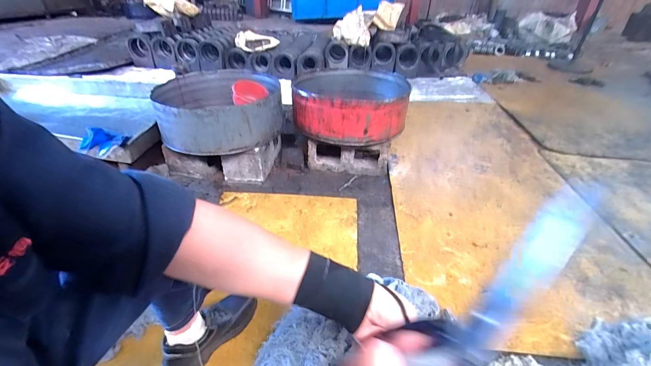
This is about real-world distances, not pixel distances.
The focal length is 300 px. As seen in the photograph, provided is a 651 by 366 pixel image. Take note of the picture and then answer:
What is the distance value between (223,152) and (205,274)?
1.018 m

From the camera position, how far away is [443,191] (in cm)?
134.4

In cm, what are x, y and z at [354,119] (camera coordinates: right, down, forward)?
(12.1, -26.0, 125.0)

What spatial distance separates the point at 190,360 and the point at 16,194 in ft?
2.151

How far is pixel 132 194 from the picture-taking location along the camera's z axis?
0.271 meters

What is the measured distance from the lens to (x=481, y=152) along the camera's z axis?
1632 millimetres

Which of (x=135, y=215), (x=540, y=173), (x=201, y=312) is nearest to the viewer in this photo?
(x=135, y=215)

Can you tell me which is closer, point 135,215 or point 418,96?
point 135,215

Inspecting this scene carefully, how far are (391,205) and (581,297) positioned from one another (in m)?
0.658

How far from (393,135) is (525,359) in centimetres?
90.9

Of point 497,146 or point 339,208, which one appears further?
point 497,146

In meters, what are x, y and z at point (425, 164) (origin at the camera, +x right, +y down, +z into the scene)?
(0.493, -0.091, 1.505)

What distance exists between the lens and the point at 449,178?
1411 mm

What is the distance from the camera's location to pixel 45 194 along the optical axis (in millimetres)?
219

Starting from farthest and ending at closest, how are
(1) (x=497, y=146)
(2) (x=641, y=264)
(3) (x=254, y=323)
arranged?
(1) (x=497, y=146), (2) (x=641, y=264), (3) (x=254, y=323)

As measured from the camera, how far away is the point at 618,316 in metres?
0.857

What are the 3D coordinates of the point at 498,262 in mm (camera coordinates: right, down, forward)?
(590, 270, 1040)

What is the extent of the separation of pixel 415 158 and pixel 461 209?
40.1 centimetres

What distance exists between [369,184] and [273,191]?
0.436 metres

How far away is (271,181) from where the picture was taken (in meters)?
1.410

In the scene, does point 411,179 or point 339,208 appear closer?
point 339,208

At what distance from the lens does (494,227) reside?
1.165 metres

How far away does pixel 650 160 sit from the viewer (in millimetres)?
1575
